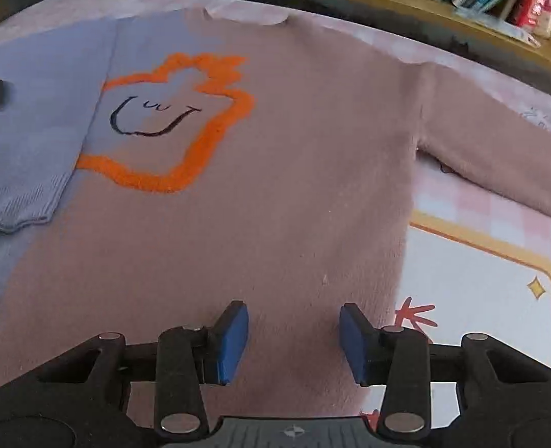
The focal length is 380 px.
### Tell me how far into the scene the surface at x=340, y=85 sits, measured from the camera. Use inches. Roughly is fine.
12 inches or so.

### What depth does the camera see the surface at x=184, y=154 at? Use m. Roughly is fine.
Roughly 0.24 meters.

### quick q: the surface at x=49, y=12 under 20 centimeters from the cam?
No

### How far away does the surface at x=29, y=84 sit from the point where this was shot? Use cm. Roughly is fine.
I'd estimate 29 centimeters.

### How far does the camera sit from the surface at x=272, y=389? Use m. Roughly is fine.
Roughly 0.15 meters.

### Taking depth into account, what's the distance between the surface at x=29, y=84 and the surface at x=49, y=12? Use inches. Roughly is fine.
Straight line: 13 inches.

